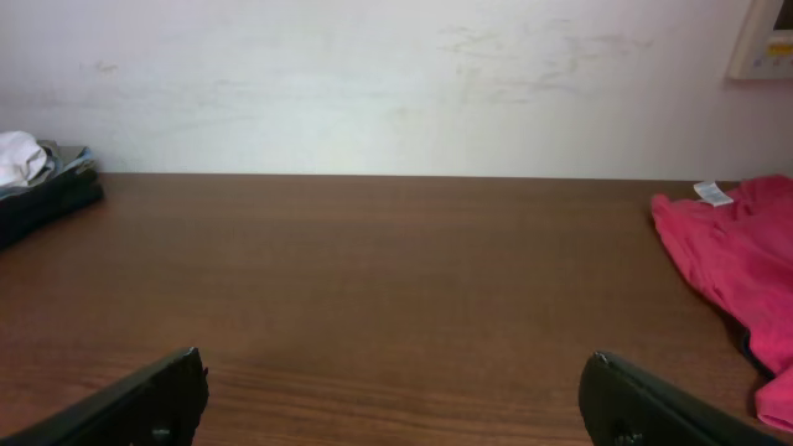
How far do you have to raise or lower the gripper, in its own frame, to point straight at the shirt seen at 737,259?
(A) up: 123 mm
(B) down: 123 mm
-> B
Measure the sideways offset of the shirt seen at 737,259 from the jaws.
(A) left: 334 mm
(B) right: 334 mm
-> B
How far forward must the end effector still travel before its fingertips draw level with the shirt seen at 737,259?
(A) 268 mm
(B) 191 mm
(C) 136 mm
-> A
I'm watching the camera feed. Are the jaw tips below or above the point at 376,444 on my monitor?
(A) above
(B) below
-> A
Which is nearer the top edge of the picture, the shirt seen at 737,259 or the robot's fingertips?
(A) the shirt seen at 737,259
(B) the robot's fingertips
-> A
